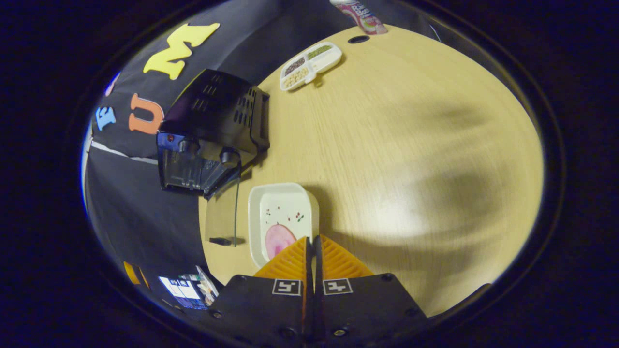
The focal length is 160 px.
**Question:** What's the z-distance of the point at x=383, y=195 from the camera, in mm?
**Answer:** 136 millimetres

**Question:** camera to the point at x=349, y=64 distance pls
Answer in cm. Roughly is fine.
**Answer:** 18 centimetres

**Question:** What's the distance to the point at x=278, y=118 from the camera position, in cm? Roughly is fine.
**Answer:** 28 centimetres

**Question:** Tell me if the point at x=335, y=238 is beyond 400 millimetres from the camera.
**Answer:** nope

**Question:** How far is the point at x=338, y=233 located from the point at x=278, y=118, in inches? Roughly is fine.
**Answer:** 10 inches

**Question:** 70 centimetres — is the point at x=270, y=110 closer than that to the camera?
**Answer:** yep

